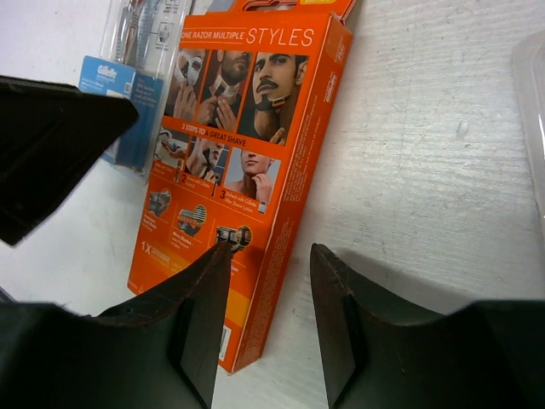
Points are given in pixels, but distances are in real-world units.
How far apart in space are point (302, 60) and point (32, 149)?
0.411ft

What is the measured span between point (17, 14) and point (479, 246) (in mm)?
598

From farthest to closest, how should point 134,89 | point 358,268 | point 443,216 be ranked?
point 134,89 > point 358,268 > point 443,216

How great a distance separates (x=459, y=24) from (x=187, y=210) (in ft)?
0.50

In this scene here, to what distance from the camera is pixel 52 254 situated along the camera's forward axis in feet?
1.15

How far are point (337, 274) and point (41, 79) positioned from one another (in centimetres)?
44.3

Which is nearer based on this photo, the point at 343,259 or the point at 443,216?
the point at 443,216

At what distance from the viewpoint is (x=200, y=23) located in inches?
7.38

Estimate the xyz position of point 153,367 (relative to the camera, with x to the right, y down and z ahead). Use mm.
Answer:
(-21, 29, 59)

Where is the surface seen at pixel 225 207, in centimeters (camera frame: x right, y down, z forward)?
(-2.3, 0.2, 17.0)

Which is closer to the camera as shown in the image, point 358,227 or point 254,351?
point 358,227

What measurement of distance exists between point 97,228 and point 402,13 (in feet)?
0.92

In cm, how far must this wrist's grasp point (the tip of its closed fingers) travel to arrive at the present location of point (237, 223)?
2.3

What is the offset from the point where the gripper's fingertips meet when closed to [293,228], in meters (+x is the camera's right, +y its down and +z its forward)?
(0.014, -0.006, 0.019)

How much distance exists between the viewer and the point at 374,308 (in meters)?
0.07

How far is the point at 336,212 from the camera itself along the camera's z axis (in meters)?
0.16

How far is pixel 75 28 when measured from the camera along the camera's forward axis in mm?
339

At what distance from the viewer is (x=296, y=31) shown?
0.488 feet

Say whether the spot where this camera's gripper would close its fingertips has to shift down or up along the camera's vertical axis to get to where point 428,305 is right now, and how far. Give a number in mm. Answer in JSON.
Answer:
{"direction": "down", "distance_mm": 22}

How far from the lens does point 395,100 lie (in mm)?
144

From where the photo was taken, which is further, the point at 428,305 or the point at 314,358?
the point at 314,358

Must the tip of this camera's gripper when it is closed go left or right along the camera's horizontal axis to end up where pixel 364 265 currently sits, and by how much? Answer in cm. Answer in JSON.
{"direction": "right", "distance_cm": 4.5}

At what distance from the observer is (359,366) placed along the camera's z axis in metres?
0.06

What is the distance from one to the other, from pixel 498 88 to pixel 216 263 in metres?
0.12

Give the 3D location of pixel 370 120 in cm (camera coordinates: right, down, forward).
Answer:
(4.5, -3.7, 15.1)

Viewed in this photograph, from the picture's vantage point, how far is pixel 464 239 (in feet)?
0.41

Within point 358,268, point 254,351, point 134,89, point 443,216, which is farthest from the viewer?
point 134,89
